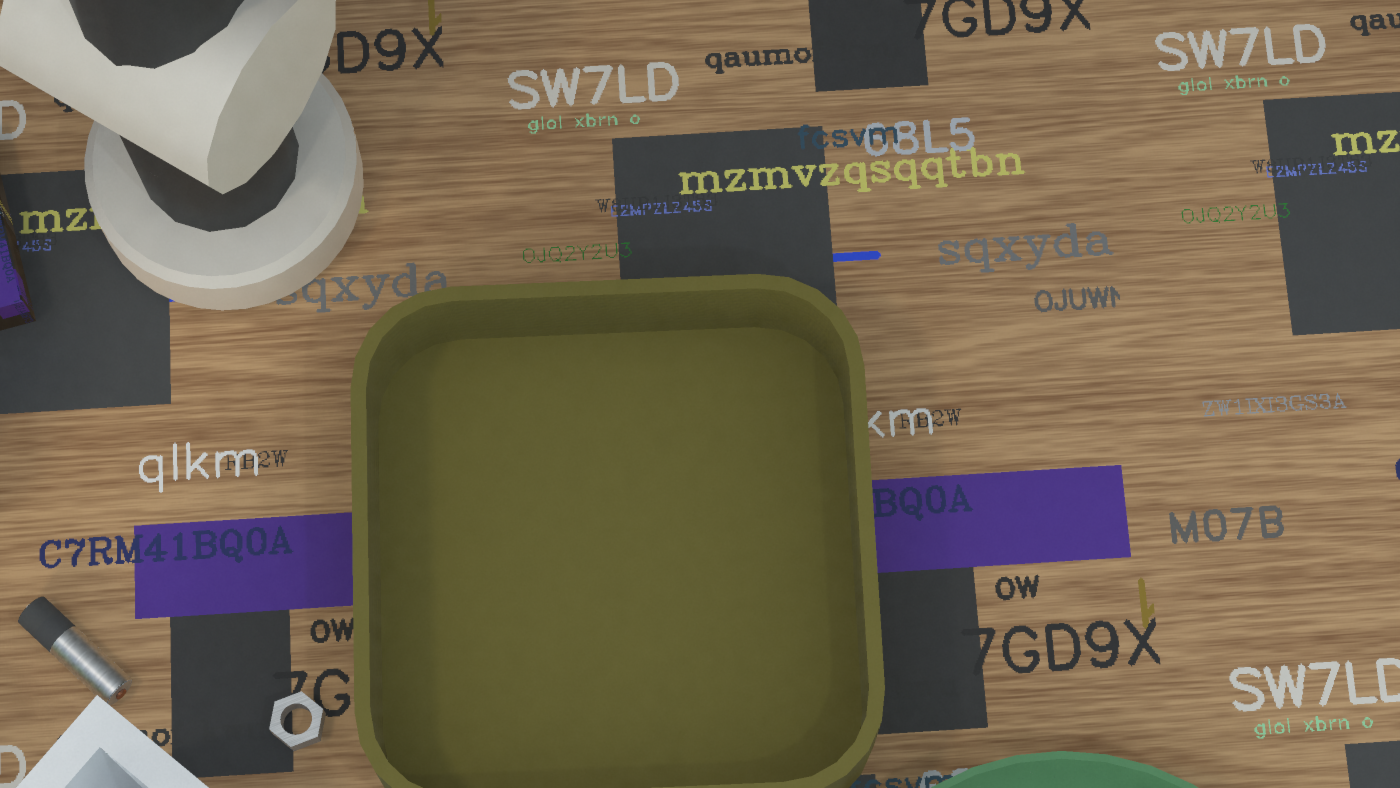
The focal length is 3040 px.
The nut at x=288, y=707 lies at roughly 1.19 m from the camera.
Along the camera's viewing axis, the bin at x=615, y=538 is 1.22 m out.
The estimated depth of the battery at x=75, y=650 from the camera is 1.19 m.
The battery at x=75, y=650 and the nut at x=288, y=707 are 0.09 m apart.
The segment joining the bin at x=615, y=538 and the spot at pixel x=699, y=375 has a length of 0.08 m.
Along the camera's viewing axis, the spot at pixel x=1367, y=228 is 1.26 m out.
